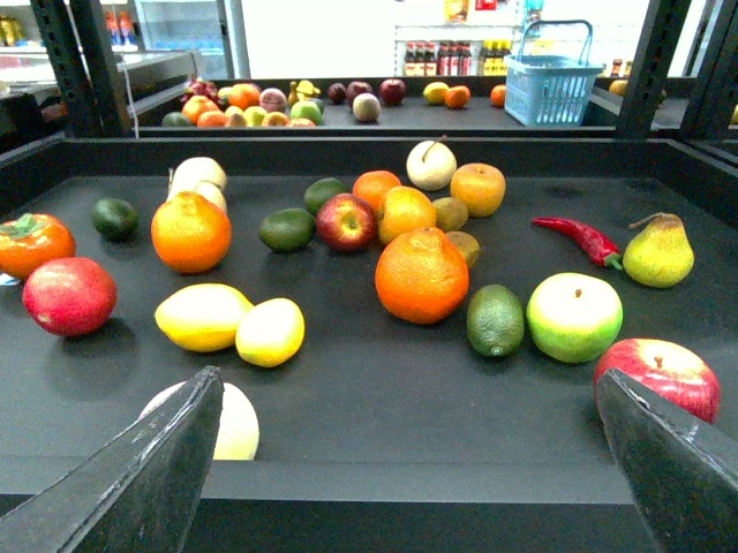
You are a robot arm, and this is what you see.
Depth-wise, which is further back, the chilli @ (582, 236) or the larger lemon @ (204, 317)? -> chilli
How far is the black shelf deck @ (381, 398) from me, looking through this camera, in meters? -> 0.42
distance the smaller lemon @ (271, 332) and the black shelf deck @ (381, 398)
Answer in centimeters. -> 12
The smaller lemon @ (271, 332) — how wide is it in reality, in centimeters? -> 7
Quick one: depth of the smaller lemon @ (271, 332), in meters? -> 0.43
